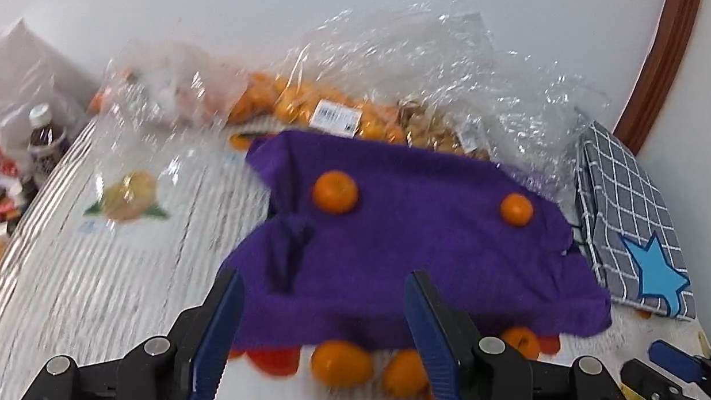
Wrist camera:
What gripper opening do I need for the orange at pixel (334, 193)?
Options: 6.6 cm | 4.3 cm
4.3 cm
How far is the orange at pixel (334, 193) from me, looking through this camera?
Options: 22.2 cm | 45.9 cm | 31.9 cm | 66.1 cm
31.9 cm
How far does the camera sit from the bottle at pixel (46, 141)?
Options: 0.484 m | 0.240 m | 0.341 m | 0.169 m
0.341 m
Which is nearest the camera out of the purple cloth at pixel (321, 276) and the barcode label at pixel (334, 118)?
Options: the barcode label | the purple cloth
the purple cloth
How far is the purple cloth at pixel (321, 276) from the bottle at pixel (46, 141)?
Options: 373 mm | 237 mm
373 mm
